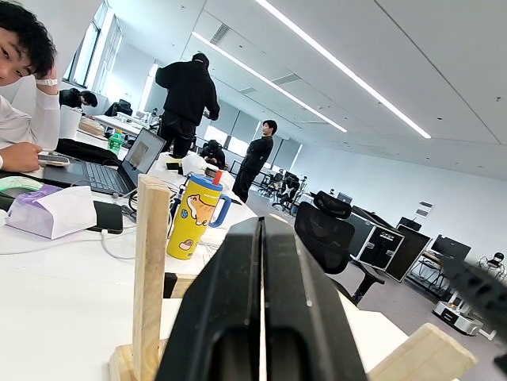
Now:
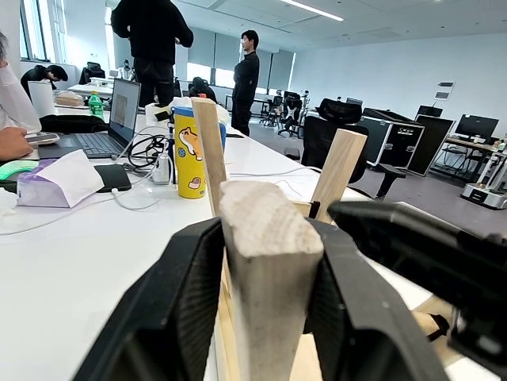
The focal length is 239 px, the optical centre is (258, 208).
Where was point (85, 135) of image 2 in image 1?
[95, 166]
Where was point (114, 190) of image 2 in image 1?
[104, 231]
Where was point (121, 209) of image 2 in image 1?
[104, 253]
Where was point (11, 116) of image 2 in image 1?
[34, 132]
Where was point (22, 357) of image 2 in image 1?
out of view
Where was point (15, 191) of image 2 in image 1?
[7, 209]
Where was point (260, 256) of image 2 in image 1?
out of view
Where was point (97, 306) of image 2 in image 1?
[45, 369]
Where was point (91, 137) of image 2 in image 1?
[100, 169]
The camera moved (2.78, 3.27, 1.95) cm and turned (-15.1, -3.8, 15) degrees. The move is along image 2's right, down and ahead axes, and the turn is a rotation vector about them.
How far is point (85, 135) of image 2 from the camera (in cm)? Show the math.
In image 1: (95, 166)
Lens distortion: small
Corrected for the turn = (95, 166) rotated by (15.1, 3.8, -15) degrees = (95, 145)
Parallax in x = 95 - 85 = 10 px
Pixels from centre = 95 - 258 = -163 px
Depth = (focal length × move right - pixels from centre × move ahead) / parallax = (239 × 2.78 - (-163) × 1.95) / 10 = (664.42 - (-317.85)) / 10 = 982.27 / 10 = 98.2 cm
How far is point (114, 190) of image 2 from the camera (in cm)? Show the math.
In image 1: (104, 231)
Lens distortion: small
Corrected for the turn = (104, 231) rotated by (15.1, 3.8, -15) degrees = (130, 204)
Parallax in x = 130 - 114 = 16 px
Pixels from centre = 130 - 258 = -128 px
Depth = (focal length × move right - pixels from centre × move ahead) / parallax = (239 × 2.78 - (-128) × 1.95) / 16 = (664.42 - (-249.6)) / 16 = 914.02 / 16 = 57.1 cm
